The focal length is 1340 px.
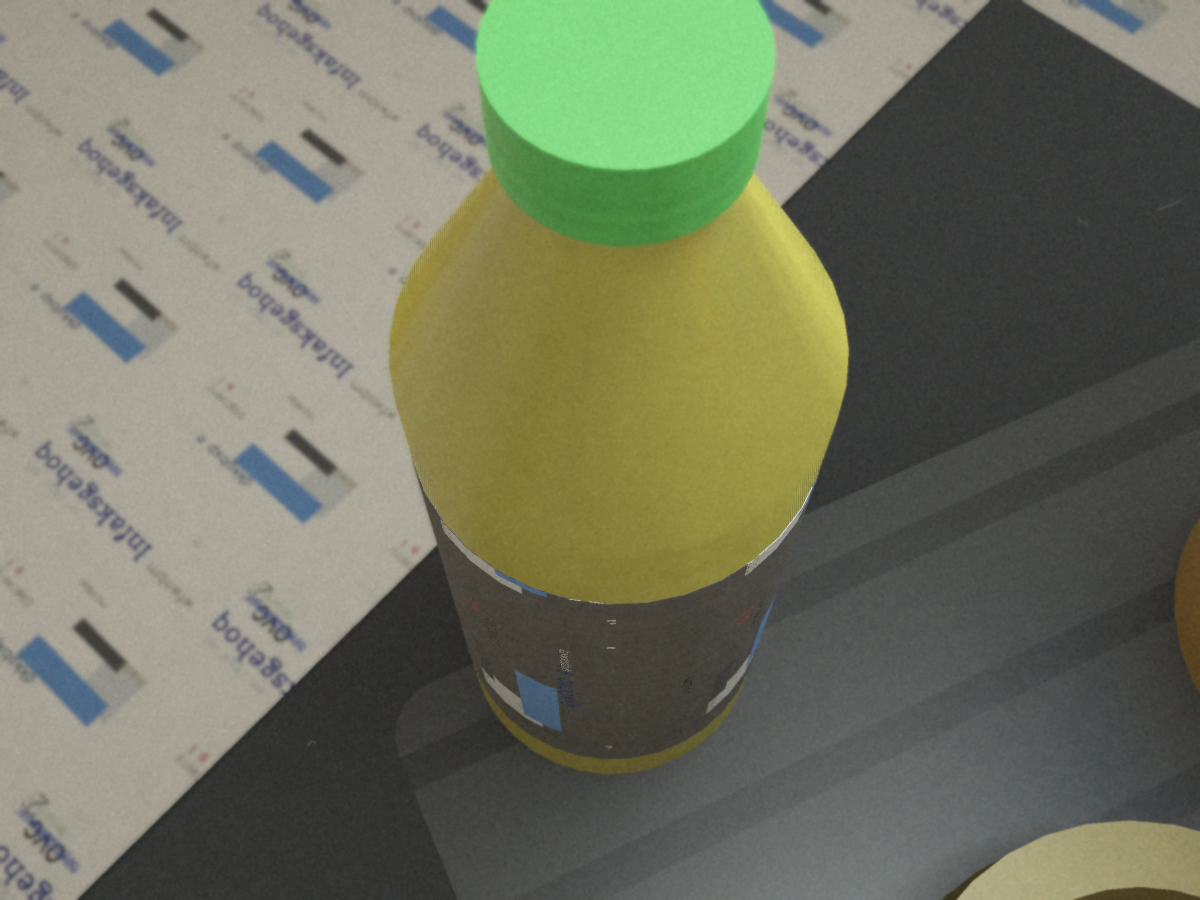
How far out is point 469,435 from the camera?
0.17 metres

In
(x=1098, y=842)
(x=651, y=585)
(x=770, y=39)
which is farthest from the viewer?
(x=1098, y=842)

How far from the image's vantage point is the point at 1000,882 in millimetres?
261

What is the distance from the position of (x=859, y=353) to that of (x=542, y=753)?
0.423 ft

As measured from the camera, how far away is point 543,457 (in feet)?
0.54

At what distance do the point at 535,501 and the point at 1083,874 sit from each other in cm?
15.7

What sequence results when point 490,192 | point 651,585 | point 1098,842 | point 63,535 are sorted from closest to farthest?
point 490,192, point 651,585, point 1098,842, point 63,535

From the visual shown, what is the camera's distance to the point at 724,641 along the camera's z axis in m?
0.23

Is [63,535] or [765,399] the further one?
[63,535]

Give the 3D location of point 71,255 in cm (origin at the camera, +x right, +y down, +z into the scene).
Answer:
(-54.1, -19.9, 137.0)

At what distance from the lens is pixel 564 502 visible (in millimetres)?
169

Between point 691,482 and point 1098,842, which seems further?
point 1098,842

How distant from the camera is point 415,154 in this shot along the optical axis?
142.5 cm

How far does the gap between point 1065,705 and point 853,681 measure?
0.156ft

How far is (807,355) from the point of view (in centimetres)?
17.2

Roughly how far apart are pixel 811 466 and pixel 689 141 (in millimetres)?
63

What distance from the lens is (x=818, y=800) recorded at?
291mm

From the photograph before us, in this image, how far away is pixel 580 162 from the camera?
0.13m

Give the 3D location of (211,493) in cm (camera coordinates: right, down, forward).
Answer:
(-36.4, 4.1, 125.6)

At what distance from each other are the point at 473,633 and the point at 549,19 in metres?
0.13

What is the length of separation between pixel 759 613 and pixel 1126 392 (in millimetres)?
152

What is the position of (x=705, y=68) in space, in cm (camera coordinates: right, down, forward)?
(1.0, -3.8, 13.3)
